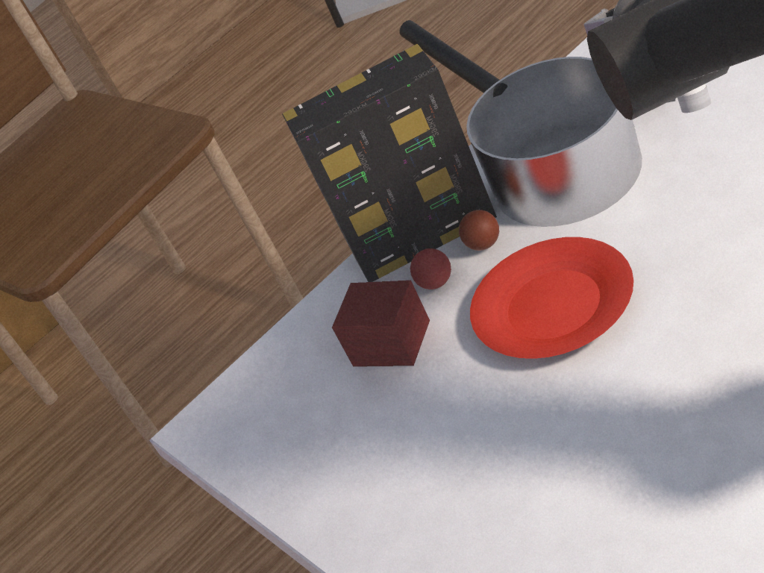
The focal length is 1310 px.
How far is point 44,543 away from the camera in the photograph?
2.29 metres

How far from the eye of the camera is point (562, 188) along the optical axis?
1.34 metres

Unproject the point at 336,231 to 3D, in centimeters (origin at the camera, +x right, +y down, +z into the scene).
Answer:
(-9.1, -11.1, 263.9)

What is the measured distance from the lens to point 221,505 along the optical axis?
2.21 metres

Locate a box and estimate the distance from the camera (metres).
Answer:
[390, 161], 1.337 metres

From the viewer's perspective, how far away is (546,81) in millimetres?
1446

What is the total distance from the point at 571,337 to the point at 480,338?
9.0 cm

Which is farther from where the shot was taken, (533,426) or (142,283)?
(142,283)

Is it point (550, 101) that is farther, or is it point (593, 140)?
point (550, 101)

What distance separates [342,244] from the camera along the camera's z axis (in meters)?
2.60

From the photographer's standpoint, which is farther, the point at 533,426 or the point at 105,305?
the point at 105,305

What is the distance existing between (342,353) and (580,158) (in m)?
0.31

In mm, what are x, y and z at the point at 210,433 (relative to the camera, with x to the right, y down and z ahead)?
(-176, 150, 1338)

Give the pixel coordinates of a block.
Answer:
(381,324)

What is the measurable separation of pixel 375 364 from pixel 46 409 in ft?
4.63

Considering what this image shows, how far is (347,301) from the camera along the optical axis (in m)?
1.31

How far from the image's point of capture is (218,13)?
11.077 ft

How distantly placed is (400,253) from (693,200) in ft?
1.02

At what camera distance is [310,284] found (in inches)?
100.32
